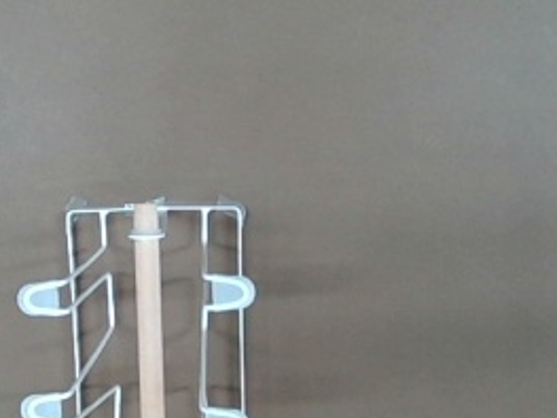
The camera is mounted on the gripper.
Input: How far into the scene is the surface at x=70, y=124, counting from the camera?
Output: 0.613m
Input: Could you estimate how far the surface at x=488, y=264 is from the camera?
Output: 0.658m
Input: How far apart, point to point, are the surface at x=335, y=406 and the surface at x=278, y=223?
Output: 0.152m
Input: From the surface at x=479, y=232, how far is the surface at x=70, y=124?
Output: 0.324m
